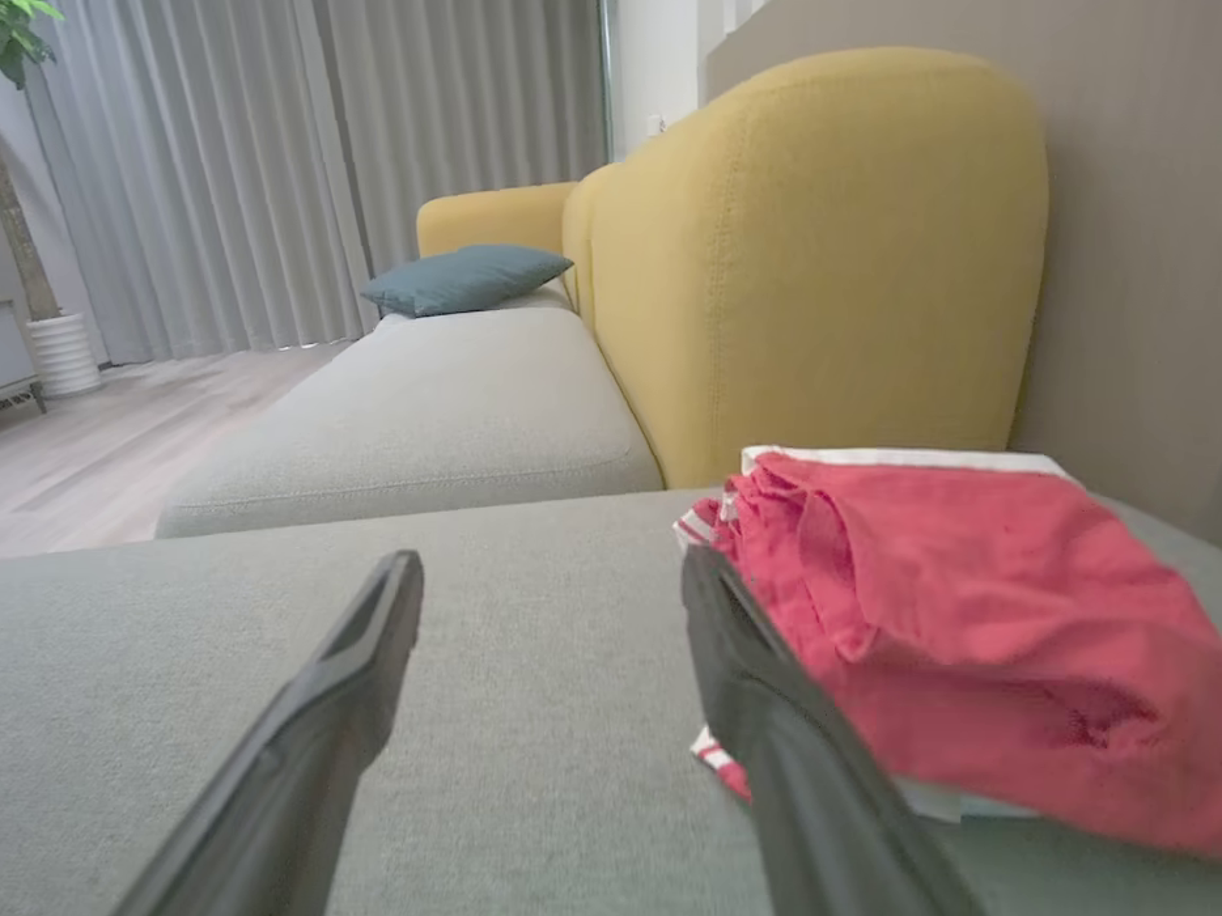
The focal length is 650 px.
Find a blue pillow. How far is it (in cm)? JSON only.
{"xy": [463, 280], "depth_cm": 168.9}
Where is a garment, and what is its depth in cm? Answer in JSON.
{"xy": [1021, 660], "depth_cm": 18.1}
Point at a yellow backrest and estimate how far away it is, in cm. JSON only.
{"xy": [823, 221], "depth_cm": 51.2}
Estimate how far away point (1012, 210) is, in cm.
50.8
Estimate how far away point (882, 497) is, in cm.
26.8
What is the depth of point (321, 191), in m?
3.461
